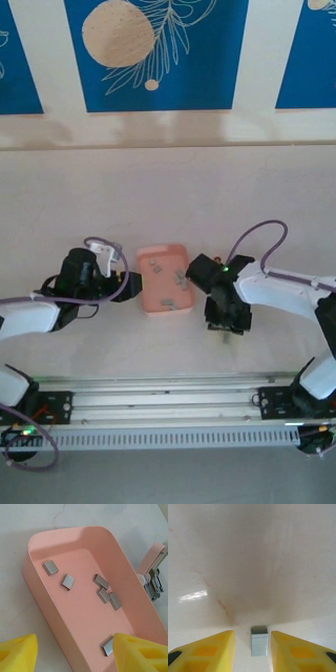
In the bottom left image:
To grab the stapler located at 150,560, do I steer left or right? Right
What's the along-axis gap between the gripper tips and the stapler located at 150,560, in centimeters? Approx. 15 cm
